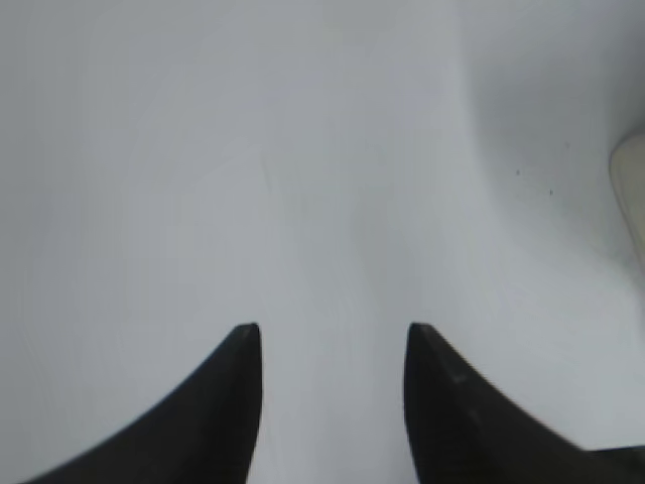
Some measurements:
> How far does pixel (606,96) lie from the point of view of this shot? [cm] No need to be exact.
Approximately 38 centimetres.
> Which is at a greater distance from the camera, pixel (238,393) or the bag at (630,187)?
the bag at (630,187)
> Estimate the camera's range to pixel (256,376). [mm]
The camera is 110 millimetres from pixel (256,376).
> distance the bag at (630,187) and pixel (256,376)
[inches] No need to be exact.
Best guess: 12 inches.
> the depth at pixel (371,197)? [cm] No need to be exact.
38 centimetres.
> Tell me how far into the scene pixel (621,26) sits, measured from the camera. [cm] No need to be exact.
About 38 centimetres.
